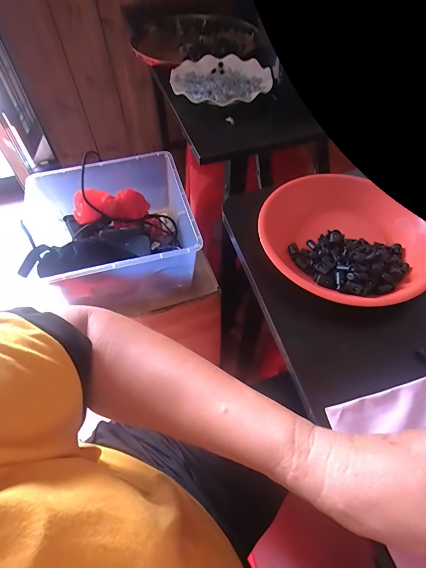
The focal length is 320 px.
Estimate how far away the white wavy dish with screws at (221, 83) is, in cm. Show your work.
Edges: (169, 82), (272, 79)
Actual size: about 18.8 cm
Size in the image = sqrt((272 - 169)^2 + (82 - 79)^2) = 103 px
Depth = focal length * actual size / size in the image = 320 * 18.8 / 103 = 58.4 cm
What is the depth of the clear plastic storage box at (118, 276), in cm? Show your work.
Edges: (23, 229), (199, 229)
Actual size: about 35.7 cm
Size in the image = 199 - 23 = 176 px
Depth = focal length * actual size / size in the image = 320 * 35.7 / 176 = 64.9 cm
